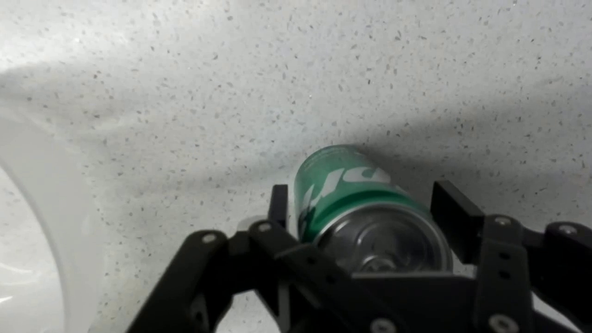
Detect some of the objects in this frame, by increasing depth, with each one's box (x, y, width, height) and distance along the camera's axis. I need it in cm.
- green soda can: [294, 145, 158, 127], 12.8 cm
- white plastic bowl: [0, 116, 103, 217], 22.8 cm

